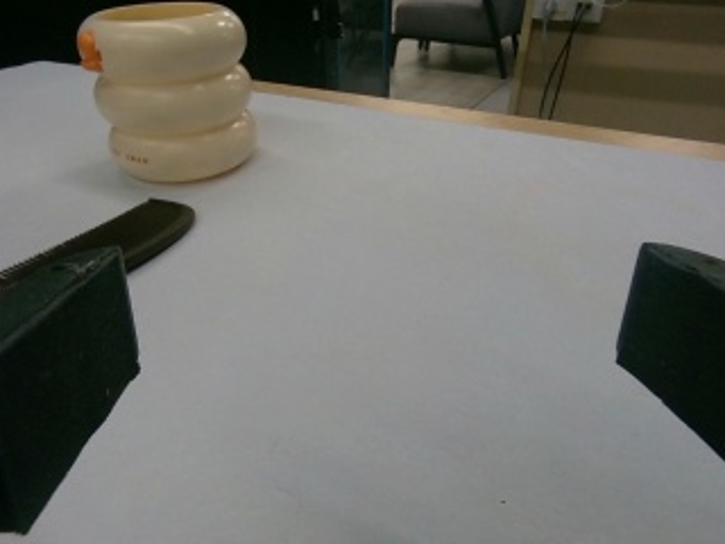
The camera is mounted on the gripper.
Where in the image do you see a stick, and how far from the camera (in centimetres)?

Not visible.

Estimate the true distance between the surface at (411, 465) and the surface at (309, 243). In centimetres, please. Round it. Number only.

14

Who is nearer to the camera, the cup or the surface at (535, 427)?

surface at (535, 427)

